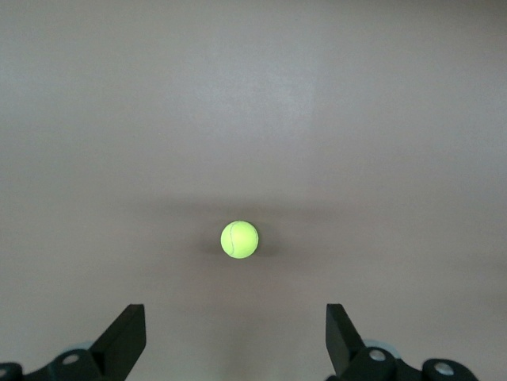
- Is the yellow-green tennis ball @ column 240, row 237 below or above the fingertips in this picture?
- Above.
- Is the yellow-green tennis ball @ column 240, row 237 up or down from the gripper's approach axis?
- Down.
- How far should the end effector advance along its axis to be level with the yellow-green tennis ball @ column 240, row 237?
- Approx. 0.332 m.
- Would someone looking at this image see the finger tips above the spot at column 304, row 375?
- Yes.
